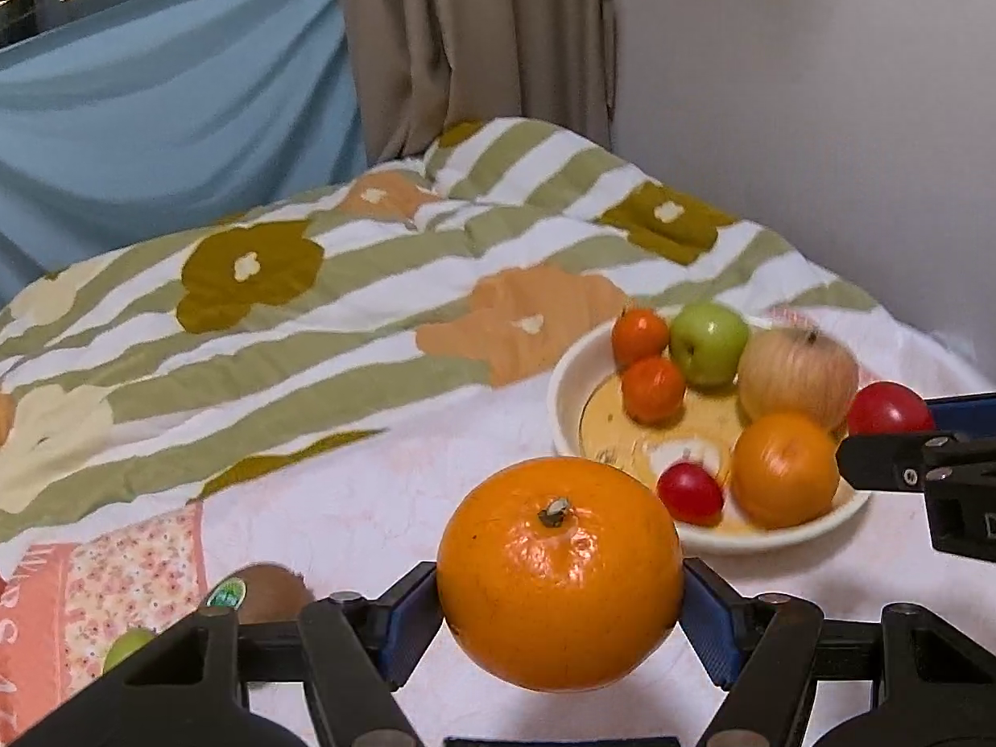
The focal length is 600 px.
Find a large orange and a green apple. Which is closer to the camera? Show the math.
Large orange: at (560, 559), depth ≈ 12.3 cm
Green apple: at (708, 333), depth ≈ 35.9 cm
Comparison: 12.3 < 35.9
Closer to the camera: large orange
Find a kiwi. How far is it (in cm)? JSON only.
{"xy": [278, 595], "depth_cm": 25.0}
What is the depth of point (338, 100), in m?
1.202
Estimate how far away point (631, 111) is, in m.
1.323
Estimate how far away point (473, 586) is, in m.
0.125
